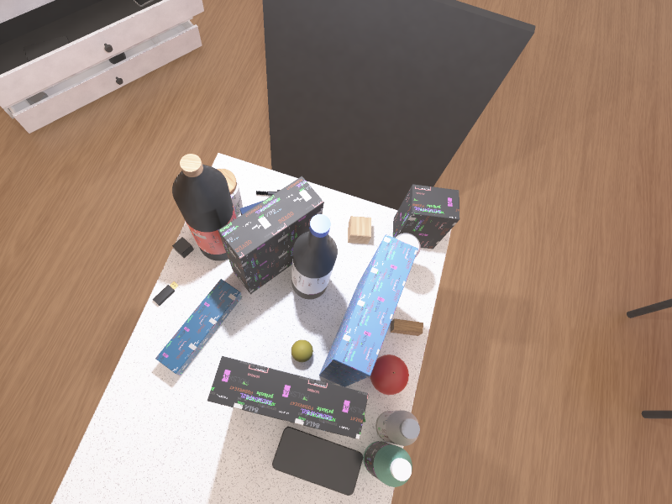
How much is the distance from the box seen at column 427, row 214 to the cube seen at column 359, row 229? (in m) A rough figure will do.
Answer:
0.16
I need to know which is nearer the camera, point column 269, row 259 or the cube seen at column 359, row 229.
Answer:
point column 269, row 259
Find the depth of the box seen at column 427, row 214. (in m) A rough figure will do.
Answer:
0.82
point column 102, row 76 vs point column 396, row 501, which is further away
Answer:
point column 102, row 76
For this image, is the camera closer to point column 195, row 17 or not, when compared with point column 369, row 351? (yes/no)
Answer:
no
